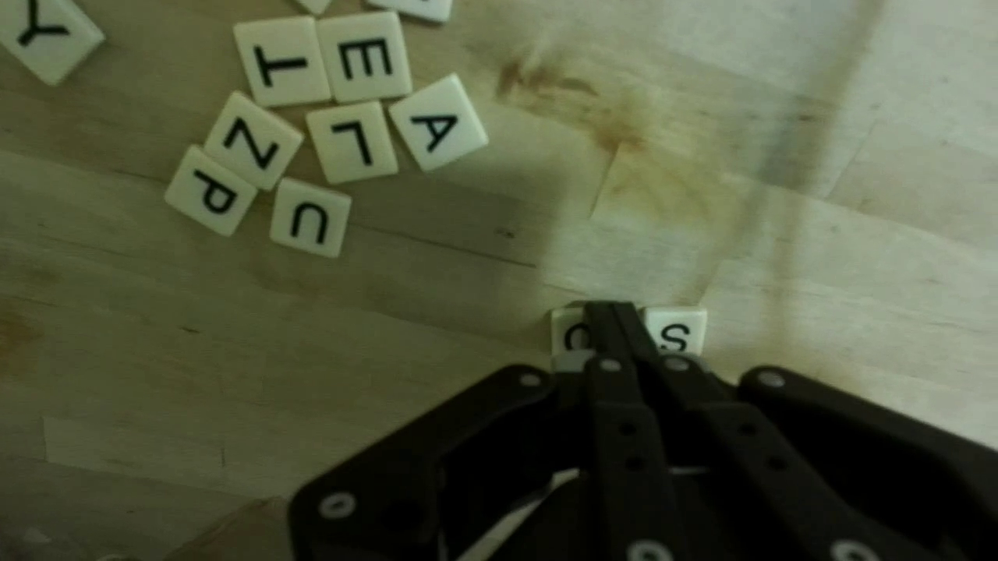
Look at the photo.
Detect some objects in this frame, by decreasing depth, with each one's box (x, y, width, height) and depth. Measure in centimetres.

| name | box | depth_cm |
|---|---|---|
| white letter tile | [643, 307, 64, 48] | 17.5 |
| white letter tile | [271, 178, 81, 80] | 15.2 |
| white letter tile | [165, 146, 93, 91] | 14.8 |
| white letter tile | [306, 101, 92, 84] | 14.2 |
| white letter tile | [204, 92, 100, 99] | 14.2 |
| white letter tile | [389, 74, 100, 97] | 14.0 |
| white letter tile | [234, 16, 97, 91] | 13.2 |
| white letter tile | [318, 12, 94, 91] | 13.2 |
| white letter tile | [0, 0, 105, 86] | 12.9 |

